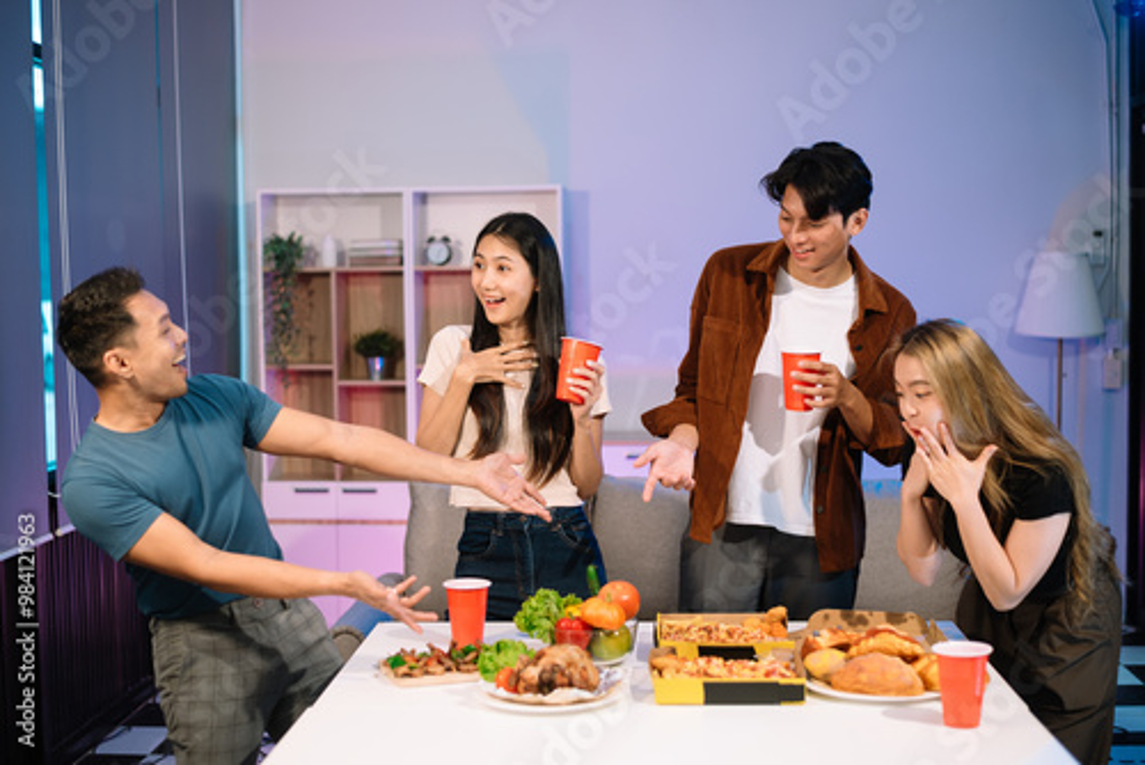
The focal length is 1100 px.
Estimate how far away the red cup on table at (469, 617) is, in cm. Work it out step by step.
Opposite edges: (462, 577), (462, 647)
Real size ≈ 13.2 cm
Apparent size = 647 - 577 = 70 px
Depth = focal length · real size / apparent size = 1100 · 13.2 / 70 = 207.4 cm
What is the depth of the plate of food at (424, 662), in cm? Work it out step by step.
Opposite edges: (380, 669), (478, 660)
Real size ≈ 17.7 cm
Apparent size = √((478 - 380)² + (669 - 660)²) = 98 px
Depth = focal length · real size / apparent size = 1100 · 17.7 / 98 = 198.7 cm
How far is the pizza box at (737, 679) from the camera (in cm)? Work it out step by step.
Opposite edges: (650, 677), (805, 678)
Real size ≈ 25.8 cm
Apparent size = √((805 - 650)² + (678 - 677)²) = 155 px
Depth = focal length · real size / apparent size = 1100 · 25.8 / 155 = 183.1 cm
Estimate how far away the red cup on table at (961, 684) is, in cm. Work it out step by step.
Opposite edges: (961, 640), (961, 729)
Real size ≈ 13.8 cm
Apparent size = 729 - 640 = 89 px
Depth = focal length · real size / apparent size = 1100 · 13.8 / 89 = 170.6 cm
